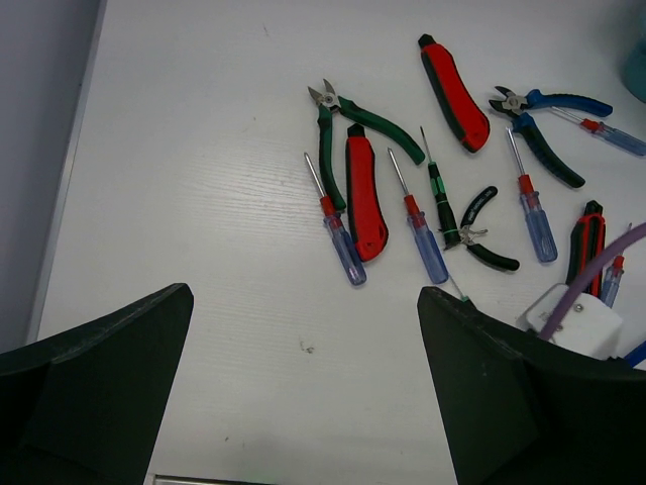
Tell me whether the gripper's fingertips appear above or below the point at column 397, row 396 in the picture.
Above
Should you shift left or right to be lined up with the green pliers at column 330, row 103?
Right
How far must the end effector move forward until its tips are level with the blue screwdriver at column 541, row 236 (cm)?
21.0 cm
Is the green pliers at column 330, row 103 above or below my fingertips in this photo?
Above
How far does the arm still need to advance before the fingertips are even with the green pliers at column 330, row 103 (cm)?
32.8 cm
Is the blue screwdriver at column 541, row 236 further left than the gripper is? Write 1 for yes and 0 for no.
0
